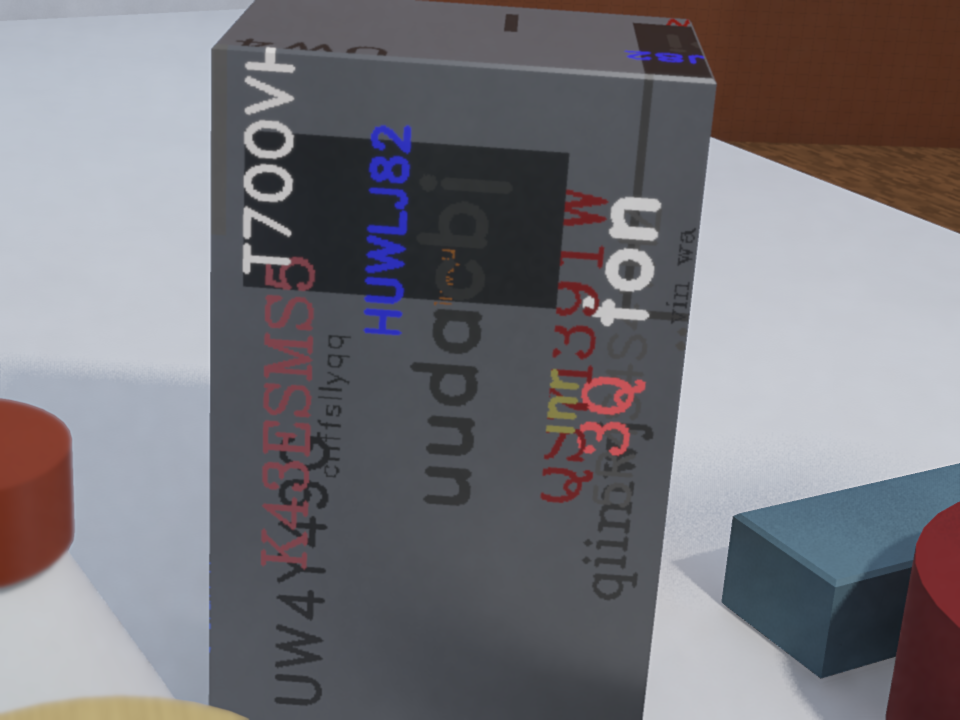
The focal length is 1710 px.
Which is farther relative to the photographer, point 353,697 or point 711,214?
point 711,214

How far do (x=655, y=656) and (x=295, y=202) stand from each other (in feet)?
0.557

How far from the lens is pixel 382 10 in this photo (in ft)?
1.225

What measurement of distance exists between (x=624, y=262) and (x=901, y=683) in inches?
5.18

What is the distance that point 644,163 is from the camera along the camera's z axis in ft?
1.102

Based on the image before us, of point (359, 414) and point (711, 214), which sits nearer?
point (359, 414)

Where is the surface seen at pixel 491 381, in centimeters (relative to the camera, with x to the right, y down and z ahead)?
(0.2, 0.4, 35.4)

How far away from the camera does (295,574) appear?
1.224ft

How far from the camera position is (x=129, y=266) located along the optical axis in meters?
0.696

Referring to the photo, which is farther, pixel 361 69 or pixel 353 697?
pixel 353 697

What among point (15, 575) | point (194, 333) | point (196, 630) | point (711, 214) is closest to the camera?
point (15, 575)

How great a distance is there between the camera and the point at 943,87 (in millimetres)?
3810

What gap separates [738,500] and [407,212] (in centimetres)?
22.4

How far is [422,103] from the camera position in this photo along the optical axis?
1.092 ft

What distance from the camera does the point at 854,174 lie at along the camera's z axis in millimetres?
3602

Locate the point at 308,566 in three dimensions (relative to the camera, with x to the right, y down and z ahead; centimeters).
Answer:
(-3.7, 4.5, 37.2)

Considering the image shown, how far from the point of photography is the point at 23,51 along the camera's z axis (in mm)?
1046

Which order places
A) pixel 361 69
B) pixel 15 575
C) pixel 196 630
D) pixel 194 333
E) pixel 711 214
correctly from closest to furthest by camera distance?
pixel 15 575 → pixel 361 69 → pixel 196 630 → pixel 194 333 → pixel 711 214

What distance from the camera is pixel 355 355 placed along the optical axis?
0.353 metres

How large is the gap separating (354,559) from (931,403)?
30.9 cm

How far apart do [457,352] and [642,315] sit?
1.52 inches

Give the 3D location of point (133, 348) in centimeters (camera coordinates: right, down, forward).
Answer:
(-12.5, -0.4, 61.5)

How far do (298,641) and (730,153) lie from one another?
1.964 feet
